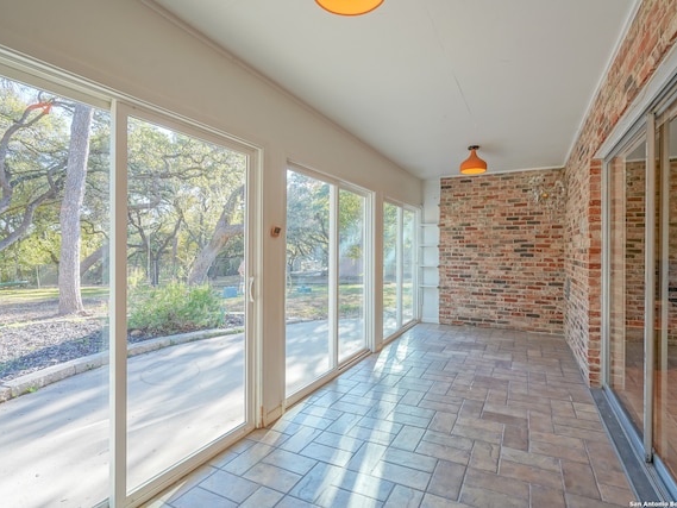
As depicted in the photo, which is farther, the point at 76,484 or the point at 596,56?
the point at 596,56

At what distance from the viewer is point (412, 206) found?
585 centimetres

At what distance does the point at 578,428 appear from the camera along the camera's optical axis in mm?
2438

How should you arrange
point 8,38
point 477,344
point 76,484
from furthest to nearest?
1. point 477,344
2. point 76,484
3. point 8,38

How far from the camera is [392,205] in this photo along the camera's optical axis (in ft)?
16.8

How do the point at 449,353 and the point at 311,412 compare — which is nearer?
the point at 311,412

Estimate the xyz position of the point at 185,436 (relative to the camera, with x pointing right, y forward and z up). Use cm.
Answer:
(-95, 216, -113)

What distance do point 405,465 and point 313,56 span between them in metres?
2.68

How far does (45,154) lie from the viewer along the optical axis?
154 cm

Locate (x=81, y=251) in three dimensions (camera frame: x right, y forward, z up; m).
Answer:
(-1.21, 1.66, 0.01)

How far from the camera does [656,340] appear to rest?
1894mm

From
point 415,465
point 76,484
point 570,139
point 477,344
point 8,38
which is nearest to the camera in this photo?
point 8,38

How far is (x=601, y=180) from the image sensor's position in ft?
10.1

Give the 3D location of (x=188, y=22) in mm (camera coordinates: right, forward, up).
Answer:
(-834, 1948, 1299)

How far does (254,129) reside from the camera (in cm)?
248

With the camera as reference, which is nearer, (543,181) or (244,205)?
(244,205)

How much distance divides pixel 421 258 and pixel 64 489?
5.55 meters

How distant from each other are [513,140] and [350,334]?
3037mm

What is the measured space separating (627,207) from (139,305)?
10.9 feet

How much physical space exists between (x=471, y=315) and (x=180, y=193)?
205 inches

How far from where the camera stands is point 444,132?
373cm

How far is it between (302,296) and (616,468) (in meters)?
2.50

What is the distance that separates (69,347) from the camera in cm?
164
